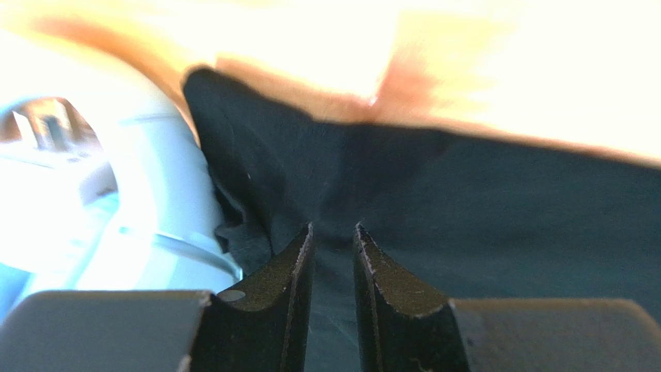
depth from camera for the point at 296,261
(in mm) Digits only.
101
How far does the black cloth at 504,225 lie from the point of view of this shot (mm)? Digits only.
142
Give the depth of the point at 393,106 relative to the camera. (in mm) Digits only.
140
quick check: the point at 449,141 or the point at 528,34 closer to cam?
point at 528,34
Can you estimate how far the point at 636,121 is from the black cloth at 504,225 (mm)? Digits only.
59
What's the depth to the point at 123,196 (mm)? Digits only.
129
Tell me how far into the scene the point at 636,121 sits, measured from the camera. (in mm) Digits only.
120
